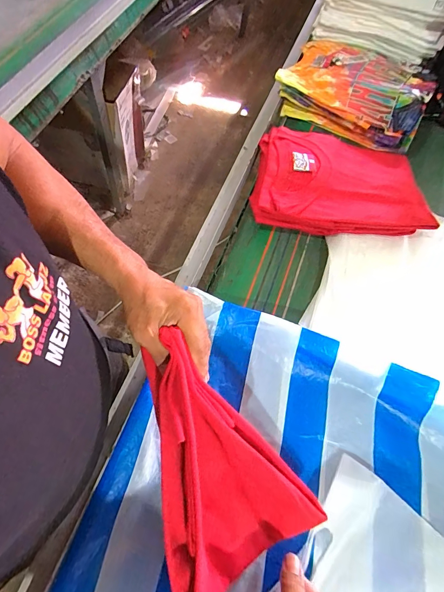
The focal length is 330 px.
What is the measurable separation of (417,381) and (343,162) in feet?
1.280

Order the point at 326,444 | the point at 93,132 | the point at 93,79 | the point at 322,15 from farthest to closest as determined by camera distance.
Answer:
the point at 93,132, the point at 93,79, the point at 322,15, the point at 326,444

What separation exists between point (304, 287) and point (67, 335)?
1.290 ft

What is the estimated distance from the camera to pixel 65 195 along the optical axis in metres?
0.366

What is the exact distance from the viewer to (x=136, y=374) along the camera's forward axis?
1.616 ft

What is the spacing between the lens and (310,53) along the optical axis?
74.5 cm

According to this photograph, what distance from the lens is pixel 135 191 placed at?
163.9 cm

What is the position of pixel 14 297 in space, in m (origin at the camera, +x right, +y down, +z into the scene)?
(-0.146, 0.000, 0.218)

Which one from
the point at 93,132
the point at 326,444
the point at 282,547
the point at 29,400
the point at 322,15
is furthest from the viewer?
the point at 93,132

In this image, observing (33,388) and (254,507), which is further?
(254,507)

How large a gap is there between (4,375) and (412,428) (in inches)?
19.53

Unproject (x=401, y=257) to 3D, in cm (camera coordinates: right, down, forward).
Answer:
(29.2, -6.8, 58.0)

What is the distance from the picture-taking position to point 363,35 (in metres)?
0.784

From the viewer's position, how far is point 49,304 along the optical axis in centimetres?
25.1

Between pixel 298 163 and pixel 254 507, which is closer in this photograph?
pixel 254 507

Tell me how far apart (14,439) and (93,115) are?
3.717 feet

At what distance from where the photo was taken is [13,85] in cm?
66.2

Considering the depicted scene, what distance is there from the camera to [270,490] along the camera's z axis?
39.6 cm

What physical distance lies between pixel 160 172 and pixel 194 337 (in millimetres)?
1551

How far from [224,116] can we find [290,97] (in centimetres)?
141.1

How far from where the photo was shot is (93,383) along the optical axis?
329 millimetres

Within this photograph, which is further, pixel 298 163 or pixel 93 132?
pixel 93 132

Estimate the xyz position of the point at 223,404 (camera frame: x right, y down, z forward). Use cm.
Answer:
(-0.1, 11.5, 37.3)
